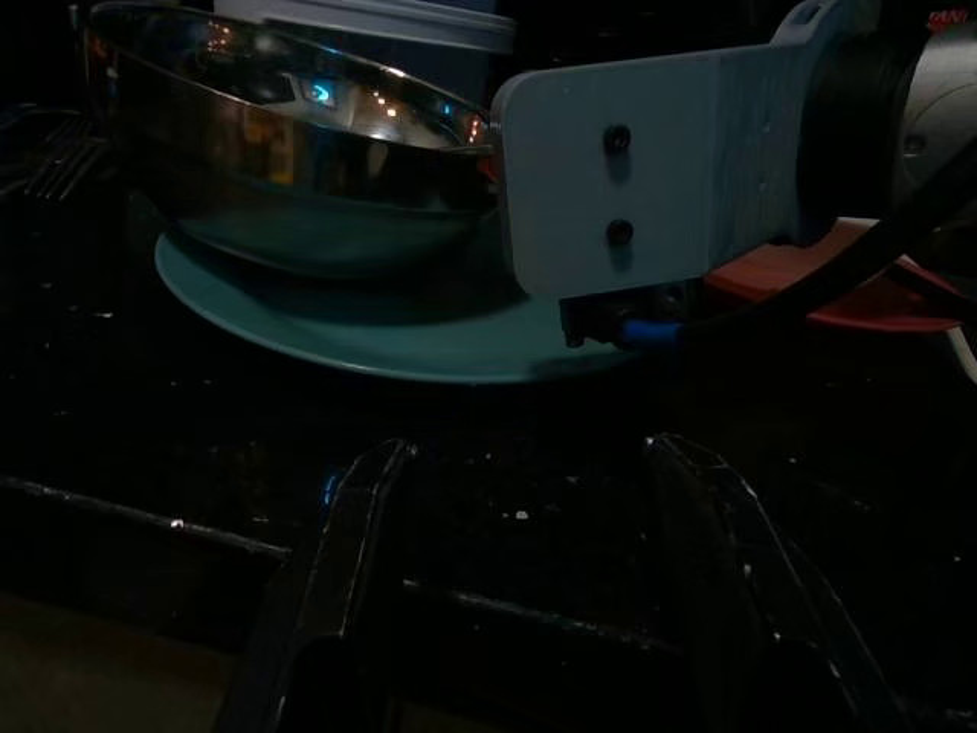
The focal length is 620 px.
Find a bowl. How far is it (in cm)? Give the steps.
Pixel: (289, 139)
Endpoints: (93, 87), (477, 216)
Apparent size = √((477 − 93)² + (216 − 87)²) = 405 px
Real size ≈ 13.2 cm
Distance from the camera = focal length × real size ÷ apparent size = 620 × 13.2 ÷ 405 = 20.2 cm
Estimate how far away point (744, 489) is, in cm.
8.5
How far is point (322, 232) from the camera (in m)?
0.210
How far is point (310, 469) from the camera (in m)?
0.164
